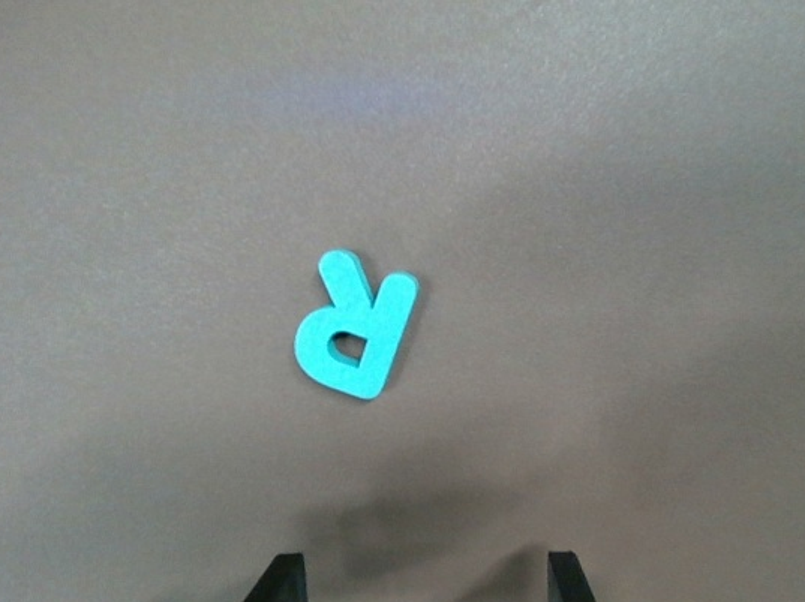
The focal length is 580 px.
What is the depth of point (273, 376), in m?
0.158
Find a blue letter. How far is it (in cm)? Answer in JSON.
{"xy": [377, 321], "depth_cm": 14.8}
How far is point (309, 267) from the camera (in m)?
0.153
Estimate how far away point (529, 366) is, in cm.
16.0
